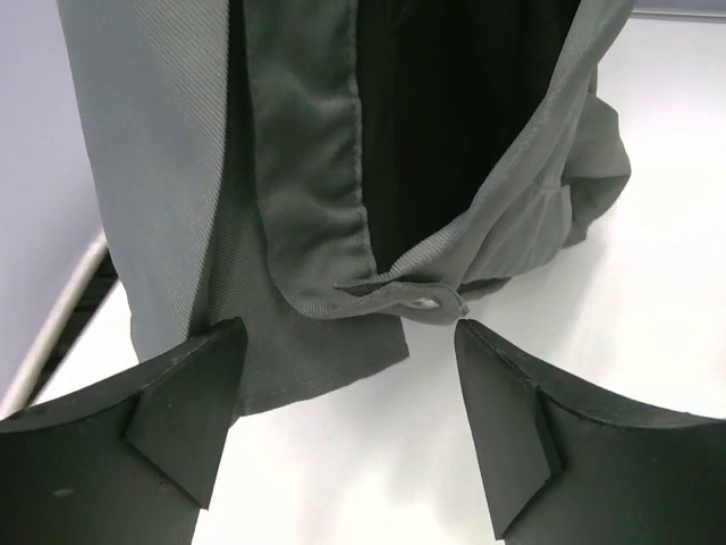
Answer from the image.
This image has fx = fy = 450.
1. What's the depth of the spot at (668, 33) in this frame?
That's 537 mm.
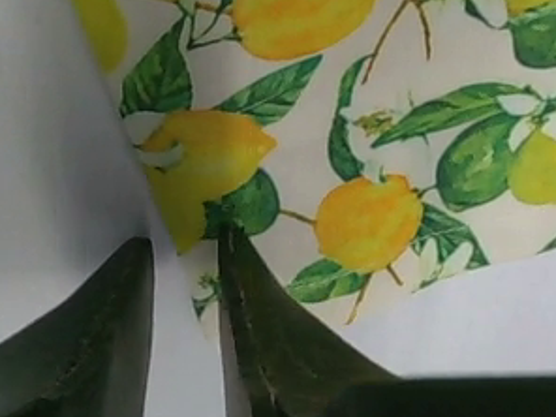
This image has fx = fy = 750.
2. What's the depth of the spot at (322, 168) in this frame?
That's 140 mm.
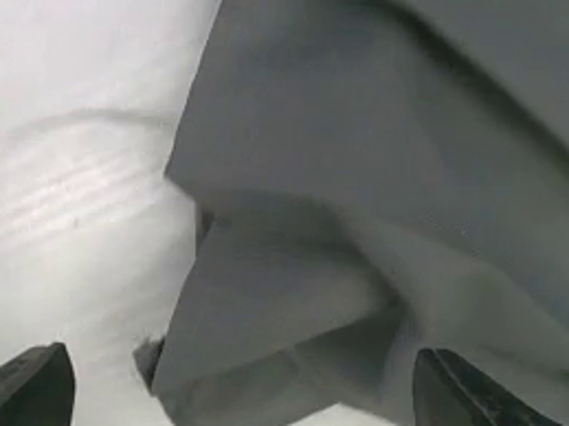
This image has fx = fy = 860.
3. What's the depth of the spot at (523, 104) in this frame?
That's 255 mm.
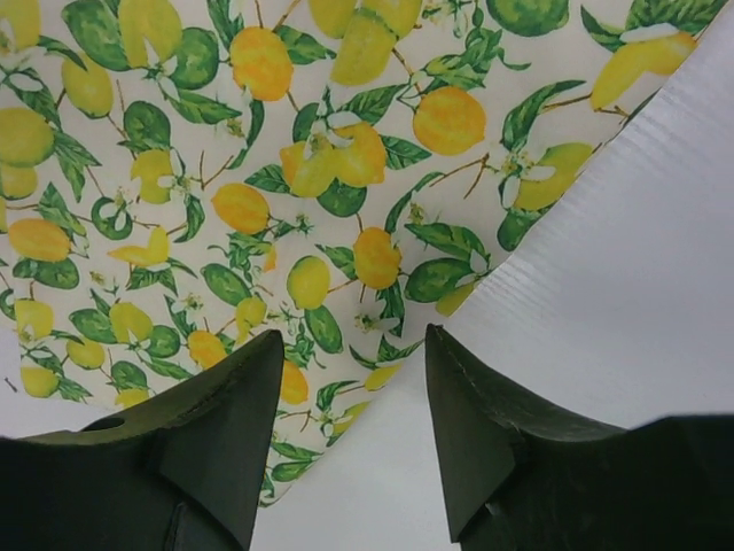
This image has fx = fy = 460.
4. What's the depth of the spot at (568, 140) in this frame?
That's 147 mm.
